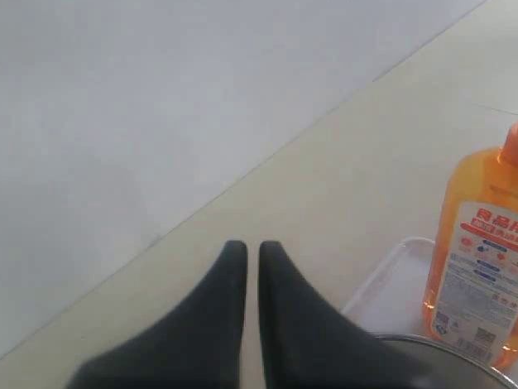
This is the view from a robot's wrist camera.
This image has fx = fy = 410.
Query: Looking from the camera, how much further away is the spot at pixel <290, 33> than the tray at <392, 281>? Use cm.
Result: approx. 12.7 centimetres
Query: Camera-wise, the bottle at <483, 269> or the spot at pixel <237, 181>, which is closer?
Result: the bottle at <483, 269>
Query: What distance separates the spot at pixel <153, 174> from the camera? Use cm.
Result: approx. 53.3 centimetres
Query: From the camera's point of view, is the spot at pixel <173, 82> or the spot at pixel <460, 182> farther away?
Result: the spot at pixel <173, 82>
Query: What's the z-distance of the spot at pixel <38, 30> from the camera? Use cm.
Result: approx. 37.4 centimetres
